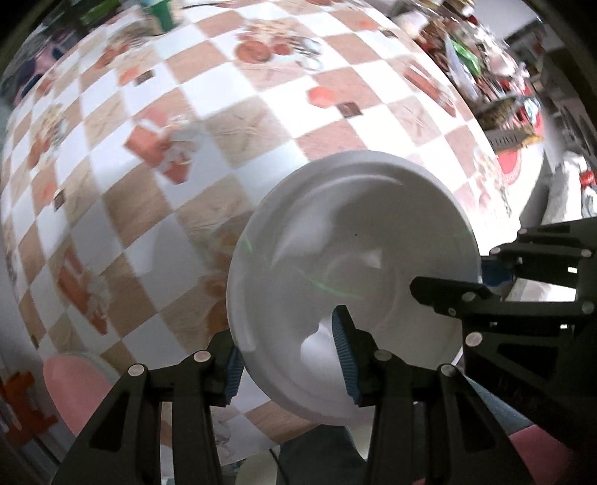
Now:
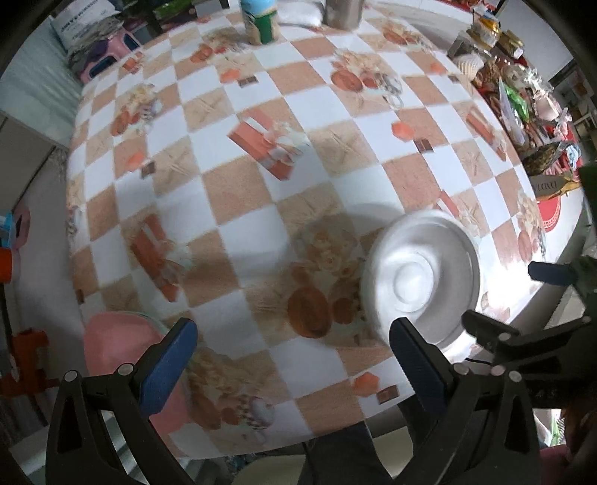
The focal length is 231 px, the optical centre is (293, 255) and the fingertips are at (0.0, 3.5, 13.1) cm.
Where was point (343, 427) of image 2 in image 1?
[305, 433]
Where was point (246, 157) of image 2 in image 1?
[141, 165]
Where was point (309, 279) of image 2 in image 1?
[225, 292]
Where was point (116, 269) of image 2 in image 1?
[53, 309]
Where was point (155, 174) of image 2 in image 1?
[65, 204]
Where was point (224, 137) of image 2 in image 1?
[119, 147]
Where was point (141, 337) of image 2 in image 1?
[88, 376]
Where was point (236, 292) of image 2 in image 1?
[156, 316]
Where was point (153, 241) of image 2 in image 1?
[74, 275]
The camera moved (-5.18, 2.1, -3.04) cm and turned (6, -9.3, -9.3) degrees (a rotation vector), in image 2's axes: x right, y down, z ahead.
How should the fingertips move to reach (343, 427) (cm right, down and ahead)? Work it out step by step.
Same point in image 1: (305, 433)
Lens distortion: large, but it mostly cancels out here
With the camera's turn undone = (305, 433) rotated by (-6, 9.3, 9.3) degrees = (312, 480)
Disparity in y = 480 − 427 = 53 px
Pixels from centre = 480 − 255 = 225 px
Depth = (focal length × move down − pixels from centre × move ahead) ÷ disparity = (231 × 2.1 − 225 × (-3.04)) ÷ 53 = (485.1 − (-684)) ÷ 53 = 1169.1 ÷ 53 = 22.1 cm
Right of the camera ≈ 6.2 cm
Down from the camera ≈ 21.4 cm
Offset = (right, down, depth) − fingertips = (6.2, 21.4, 22.1) − (0.0, 3.5, 13.1) = (6.2, 17.9, 9.0) cm
If I closed now, would that point be between the fingertips? no
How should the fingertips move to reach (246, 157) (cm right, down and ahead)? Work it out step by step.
Same point in image 1: (141, 165)
Lens distortion: too large to triangulate
Estimated depth ≈ 24.3 cm
Right of the camera ≈ -5.5 cm
Down from the camera ≈ -11.2 cm
Offset = (right, down, depth) − fingertips = (-5.5, -11.2, 24.3) − (0.0, 3.5, 13.1) = (-5.5, -14.7, 11.2) cm
If I closed now, would that point be between the fingertips? no
